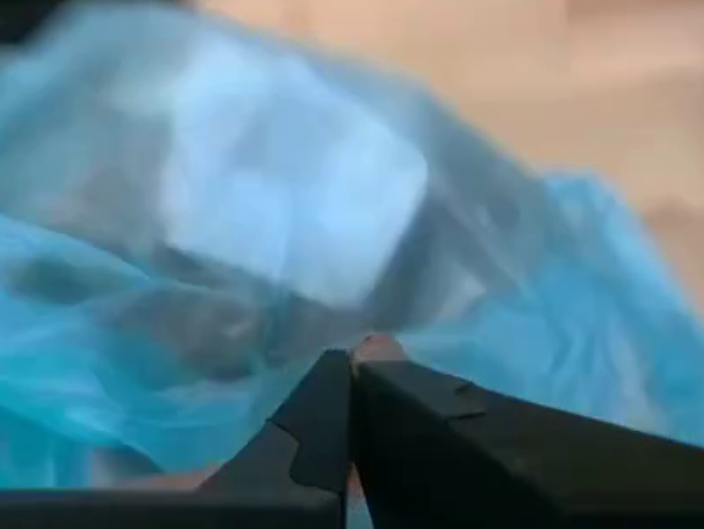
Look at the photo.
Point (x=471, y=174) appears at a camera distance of 9.1 in.
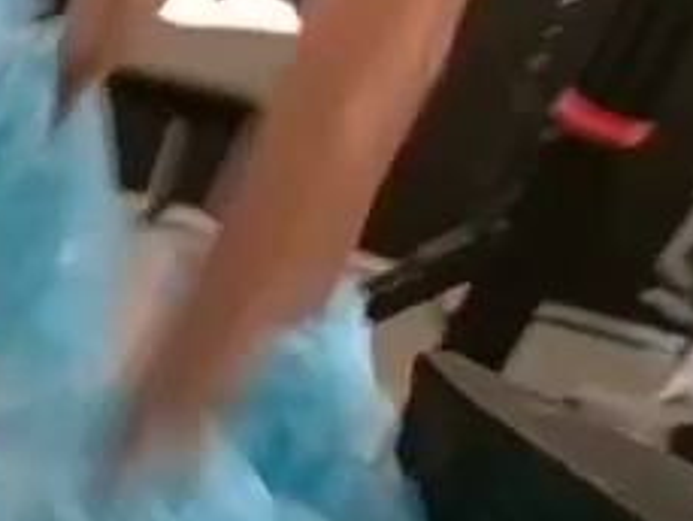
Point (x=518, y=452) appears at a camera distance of 3.5 in.
